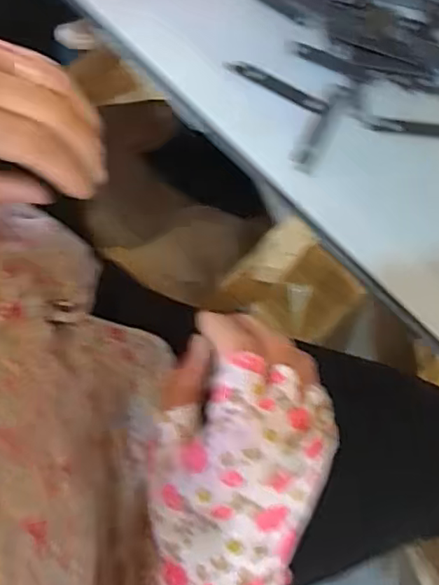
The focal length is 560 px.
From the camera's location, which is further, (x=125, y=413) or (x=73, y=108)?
(x=125, y=413)

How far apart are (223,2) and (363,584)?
3.367 ft

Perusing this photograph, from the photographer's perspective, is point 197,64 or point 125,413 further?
point 125,413

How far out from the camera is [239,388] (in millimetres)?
270

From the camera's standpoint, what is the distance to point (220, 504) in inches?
10.42

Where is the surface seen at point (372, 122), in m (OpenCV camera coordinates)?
(0.081, -0.091, 0.281)

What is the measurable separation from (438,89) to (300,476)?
20.6 cm

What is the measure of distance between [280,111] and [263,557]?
0.694 feet

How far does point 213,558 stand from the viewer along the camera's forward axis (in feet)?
0.892

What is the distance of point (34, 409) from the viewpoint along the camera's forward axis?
0.917ft

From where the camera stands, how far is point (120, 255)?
0.559 metres

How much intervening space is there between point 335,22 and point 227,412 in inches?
8.25

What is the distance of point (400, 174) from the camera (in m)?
0.276

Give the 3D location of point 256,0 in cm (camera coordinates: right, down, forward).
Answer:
(2.0, -16.6, 29.7)

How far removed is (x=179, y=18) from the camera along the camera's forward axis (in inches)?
11.91

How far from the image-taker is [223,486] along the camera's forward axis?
0.263 metres

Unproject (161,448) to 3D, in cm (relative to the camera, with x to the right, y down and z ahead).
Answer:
(-2.3, 6.8, 28.9)

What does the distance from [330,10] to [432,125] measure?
87mm

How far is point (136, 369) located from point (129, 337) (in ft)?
0.075

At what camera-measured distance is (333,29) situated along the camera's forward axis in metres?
0.287
